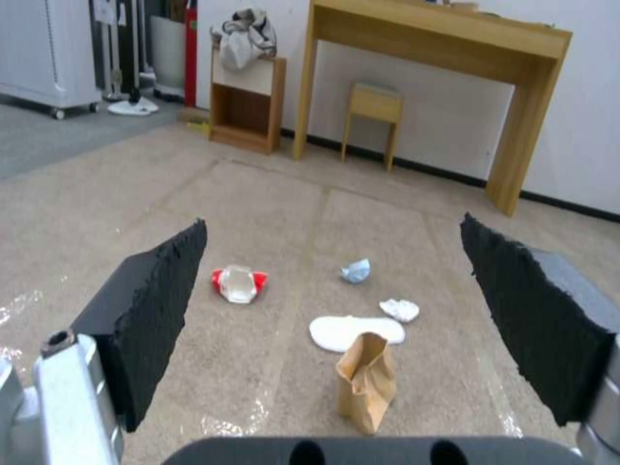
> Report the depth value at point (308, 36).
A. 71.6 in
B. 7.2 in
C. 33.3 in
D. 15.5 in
A.
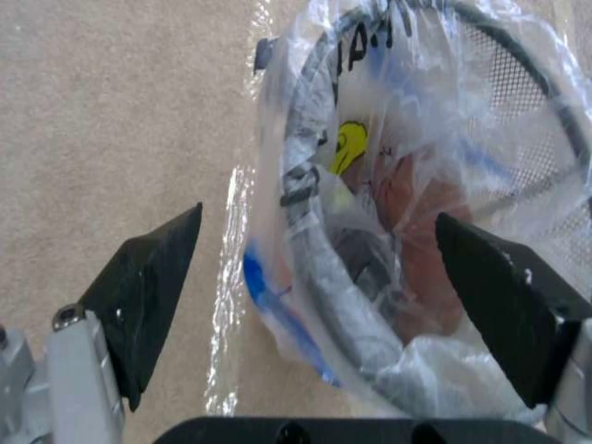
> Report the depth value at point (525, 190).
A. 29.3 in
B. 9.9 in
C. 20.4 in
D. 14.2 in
B.
